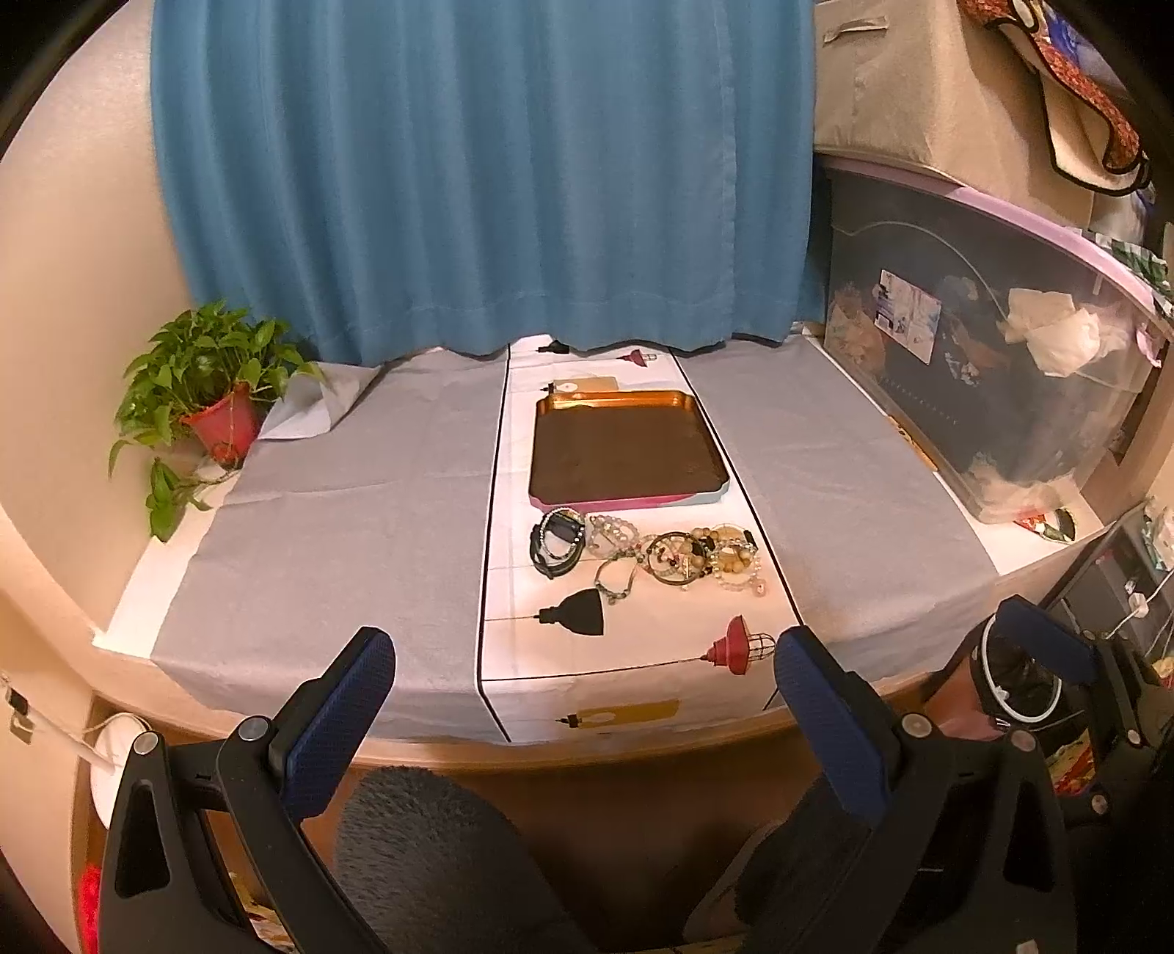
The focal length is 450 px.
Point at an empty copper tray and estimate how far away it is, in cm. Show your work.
Pixel: (624, 450)
Opposite edges: (532, 453), (717, 447)
Span in the image = sqrt((717 - 532)^2 + (453 - 447)^2) = 185 px
Real span ≈ 26.2 cm
Distance = focal length * real span / span in the image = 450 * 26.2 / 185 = 63.7 cm
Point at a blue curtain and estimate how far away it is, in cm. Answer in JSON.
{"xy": [483, 175], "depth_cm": 62.0}
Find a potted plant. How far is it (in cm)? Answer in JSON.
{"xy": [213, 400], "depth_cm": 58.6}
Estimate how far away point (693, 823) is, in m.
0.670
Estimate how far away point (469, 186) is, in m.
0.615
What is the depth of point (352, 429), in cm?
72.1
